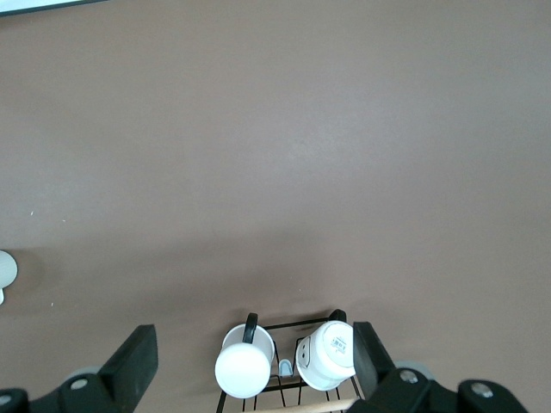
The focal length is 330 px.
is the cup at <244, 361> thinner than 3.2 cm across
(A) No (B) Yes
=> (A) No
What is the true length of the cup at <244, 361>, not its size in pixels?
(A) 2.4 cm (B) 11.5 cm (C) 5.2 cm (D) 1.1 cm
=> (B) 11.5 cm
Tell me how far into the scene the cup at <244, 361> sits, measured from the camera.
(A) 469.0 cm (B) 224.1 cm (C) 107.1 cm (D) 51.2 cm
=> (D) 51.2 cm
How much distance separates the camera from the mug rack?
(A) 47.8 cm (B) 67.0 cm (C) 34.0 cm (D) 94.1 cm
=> (B) 67.0 cm
